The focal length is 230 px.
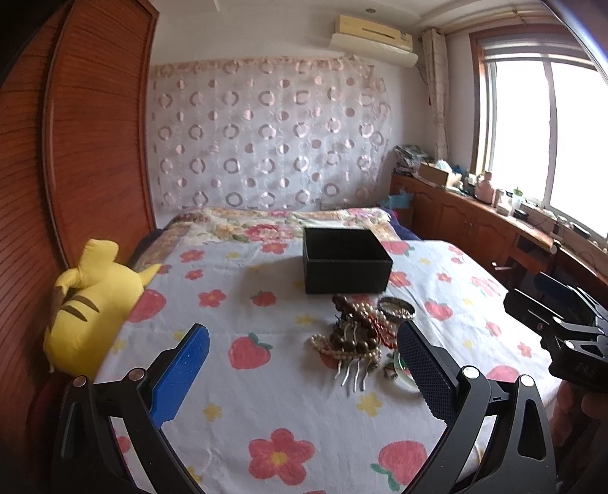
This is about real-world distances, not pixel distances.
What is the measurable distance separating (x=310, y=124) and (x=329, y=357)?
2.116 metres

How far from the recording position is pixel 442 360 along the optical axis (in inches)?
2.79

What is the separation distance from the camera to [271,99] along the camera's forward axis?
1718 millimetres

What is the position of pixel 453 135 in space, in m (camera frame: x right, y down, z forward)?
(1.454, -1.197, 1.686)

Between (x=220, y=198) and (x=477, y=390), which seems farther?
(x=220, y=198)

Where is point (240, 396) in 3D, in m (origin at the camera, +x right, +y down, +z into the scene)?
(-0.062, 0.135, 0.194)

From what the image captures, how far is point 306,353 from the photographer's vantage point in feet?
0.814

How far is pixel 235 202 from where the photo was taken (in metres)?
2.118

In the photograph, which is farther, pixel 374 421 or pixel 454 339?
pixel 454 339

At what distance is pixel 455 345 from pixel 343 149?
2.139 metres

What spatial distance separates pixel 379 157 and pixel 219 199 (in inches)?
63.96

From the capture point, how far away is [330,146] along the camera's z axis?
2.015 meters

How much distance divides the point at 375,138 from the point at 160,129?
81.27 inches

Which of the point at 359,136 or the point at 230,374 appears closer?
the point at 230,374

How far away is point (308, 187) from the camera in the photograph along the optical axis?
7.153 ft

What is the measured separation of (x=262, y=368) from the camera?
22.8cm

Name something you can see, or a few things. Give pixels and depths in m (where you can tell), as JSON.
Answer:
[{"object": "open black box", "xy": [347, 260]}, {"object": "yellow plush toy", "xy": [93, 304]}, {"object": "metal comb", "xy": [356, 379], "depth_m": 0.217}, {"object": "silver bangle", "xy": [397, 309]}, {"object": "wooden wardrobe", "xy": [75, 133]}]

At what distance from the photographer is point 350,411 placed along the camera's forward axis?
0.184m
